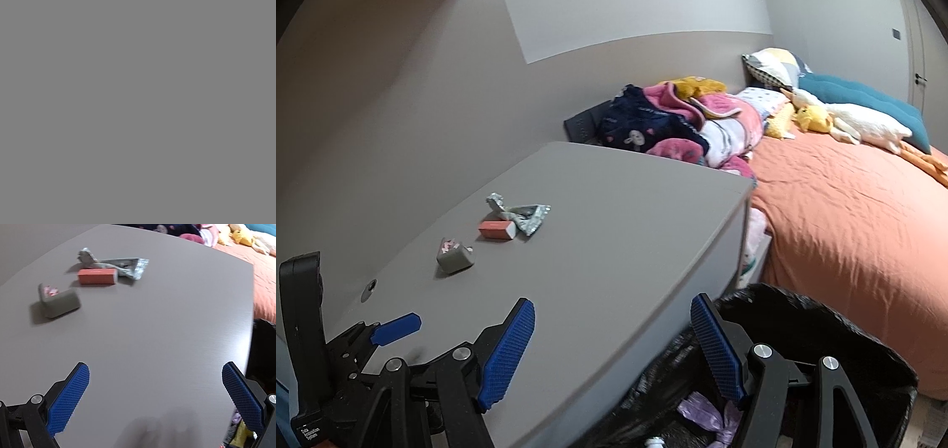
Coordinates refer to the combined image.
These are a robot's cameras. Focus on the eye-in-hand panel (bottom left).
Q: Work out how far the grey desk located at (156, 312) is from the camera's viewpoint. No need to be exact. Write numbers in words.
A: two hundred twenty-three millimetres
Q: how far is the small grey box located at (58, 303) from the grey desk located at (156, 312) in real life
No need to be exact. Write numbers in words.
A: one hundred thirty-five millimetres
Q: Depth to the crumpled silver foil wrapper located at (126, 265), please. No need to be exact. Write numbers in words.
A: two hundred seventy-four millimetres
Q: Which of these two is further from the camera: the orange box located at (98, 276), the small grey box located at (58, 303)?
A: the orange box
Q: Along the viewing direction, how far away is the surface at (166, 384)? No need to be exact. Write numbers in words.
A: one hundred sixty-seven millimetres
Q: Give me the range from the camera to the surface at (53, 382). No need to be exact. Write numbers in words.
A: one hundred sixty-eight millimetres
